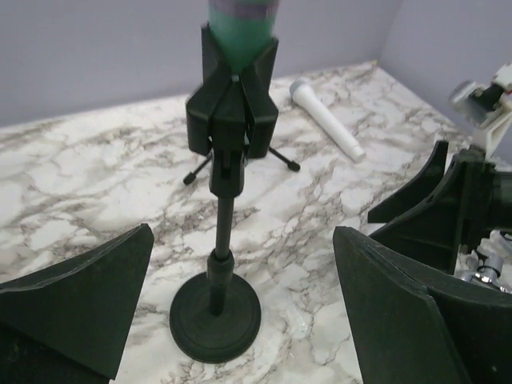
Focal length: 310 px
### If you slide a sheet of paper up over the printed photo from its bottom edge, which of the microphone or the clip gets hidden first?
the clip

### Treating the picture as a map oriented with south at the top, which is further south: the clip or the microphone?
the microphone

